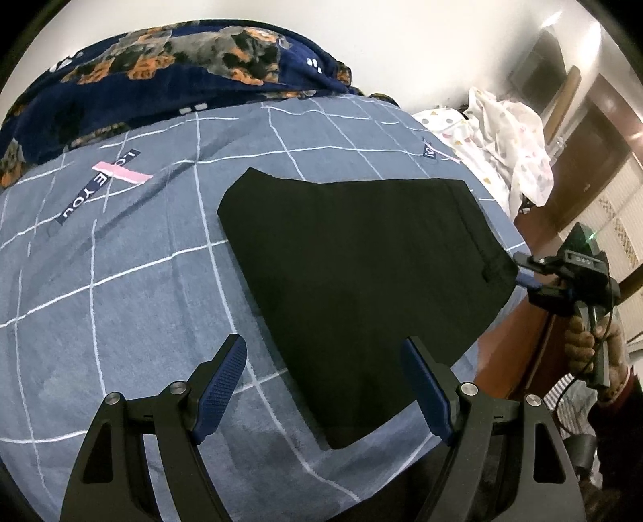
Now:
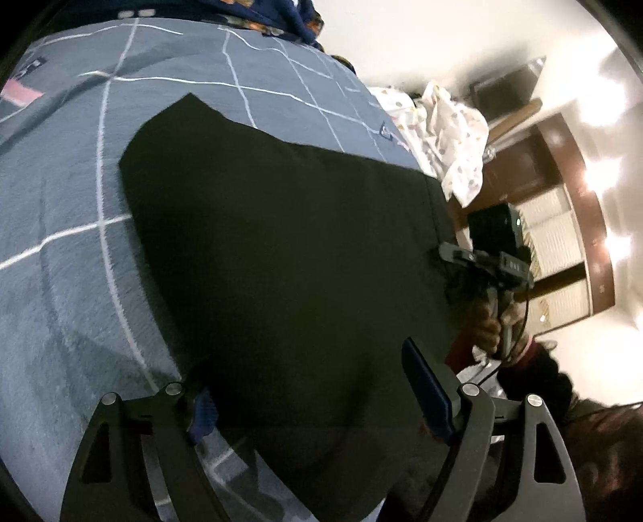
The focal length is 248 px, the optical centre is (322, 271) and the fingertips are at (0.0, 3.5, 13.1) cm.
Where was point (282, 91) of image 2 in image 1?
[322, 145]
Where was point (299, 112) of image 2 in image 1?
[338, 157]
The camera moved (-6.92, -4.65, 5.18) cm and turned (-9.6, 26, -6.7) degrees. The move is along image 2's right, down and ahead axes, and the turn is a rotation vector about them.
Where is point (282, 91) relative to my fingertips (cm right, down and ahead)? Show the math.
Same point in image 1: (322, 145)
Lens distortion: too large to triangulate
Depth ≈ 21.5 cm
Right of the camera ≈ -4.4 cm
Down from the camera ≈ -19.8 cm
From the fingertips = (right, down, depth) - fingertips = (-4.4, -19.8, 21.5) - (0.0, 3.5, 13.1) = (-4.4, -23.3, 8.4) cm
Between the fingers? no
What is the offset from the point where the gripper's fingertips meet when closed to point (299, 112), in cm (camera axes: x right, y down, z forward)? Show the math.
Same point in image 1: (338, 157)
Lens distortion: too large to triangulate
Depth ≈ 22.3 cm
Right of the camera ≈ -2.5 cm
Down from the camera ≈ -17.0 cm
From the fingertips = (right, down, depth) - fingertips = (-2.5, -17.0, 22.3) - (0.0, 3.5, 13.1) = (-2.5, -20.5, 9.2) cm
Between the fingers? no
